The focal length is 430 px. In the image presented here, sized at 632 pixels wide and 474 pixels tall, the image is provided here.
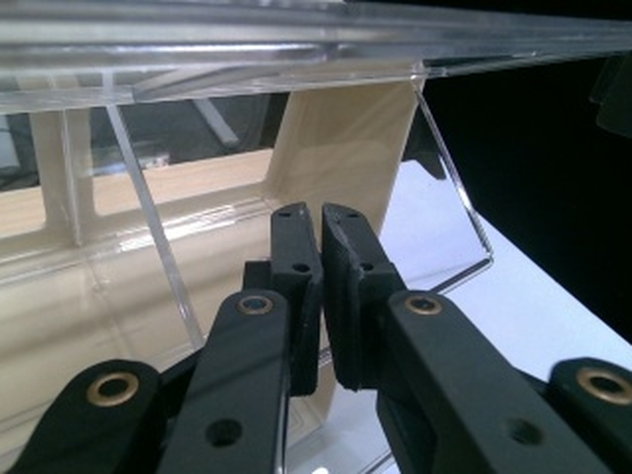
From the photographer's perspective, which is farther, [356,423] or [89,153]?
[356,423]

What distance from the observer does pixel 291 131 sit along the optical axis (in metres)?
0.258

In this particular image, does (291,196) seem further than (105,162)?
Yes

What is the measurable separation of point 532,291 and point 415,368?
1.601 feet

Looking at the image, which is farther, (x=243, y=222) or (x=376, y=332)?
(x=243, y=222)

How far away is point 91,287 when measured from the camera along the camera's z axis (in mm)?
197

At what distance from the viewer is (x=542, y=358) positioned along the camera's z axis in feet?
1.410

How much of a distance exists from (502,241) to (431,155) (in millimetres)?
396

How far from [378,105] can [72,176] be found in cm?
14.5

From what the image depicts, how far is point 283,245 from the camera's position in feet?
0.304

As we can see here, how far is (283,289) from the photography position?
8.2cm

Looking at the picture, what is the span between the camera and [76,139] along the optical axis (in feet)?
0.575

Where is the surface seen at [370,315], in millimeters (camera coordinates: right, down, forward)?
(10, 15, 82)

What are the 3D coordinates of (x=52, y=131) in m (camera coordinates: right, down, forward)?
(-0.109, -0.044, 0.169)

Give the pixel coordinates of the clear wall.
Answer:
(155, 237)

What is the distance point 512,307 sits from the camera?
0.469 meters

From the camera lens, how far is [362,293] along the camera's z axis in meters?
0.082

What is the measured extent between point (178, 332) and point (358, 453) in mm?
191
